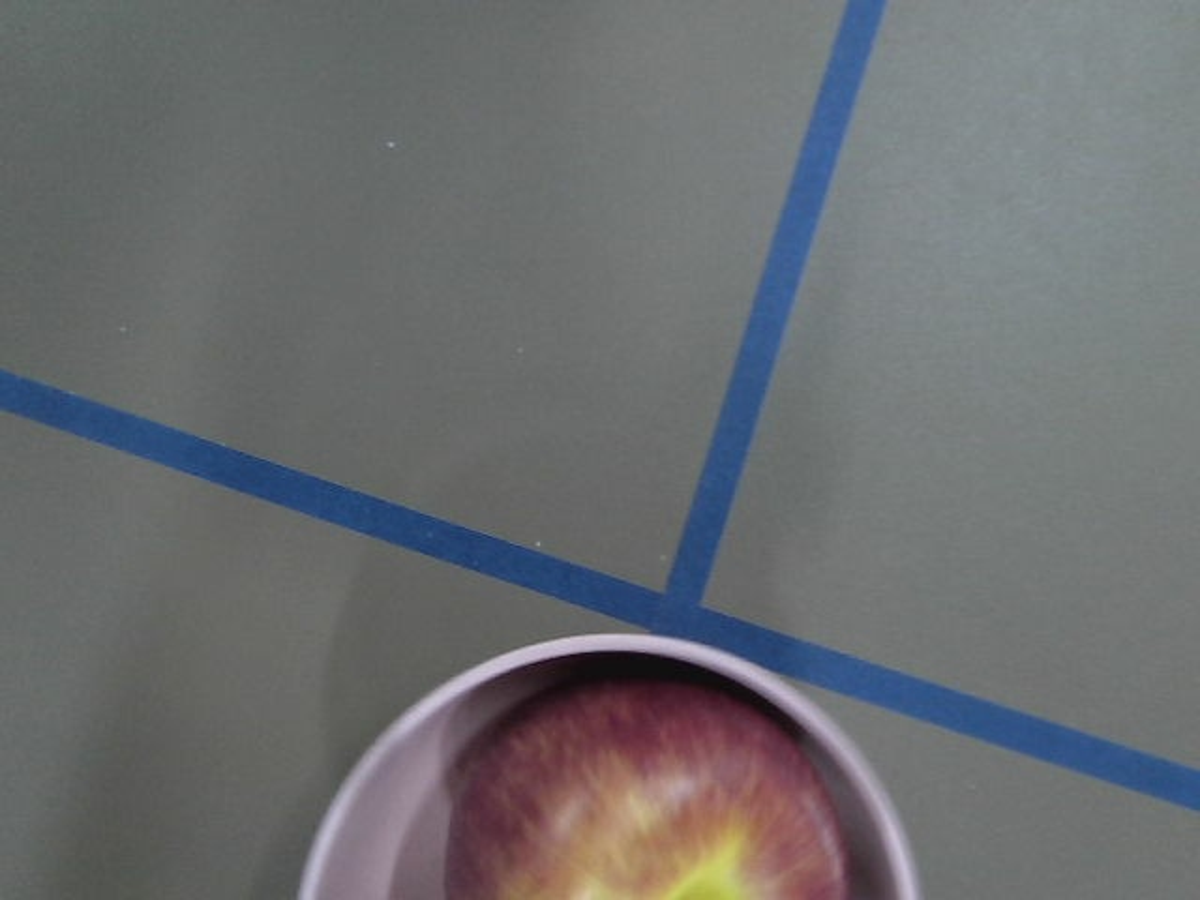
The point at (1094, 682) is 0 millimetres above the work surface.
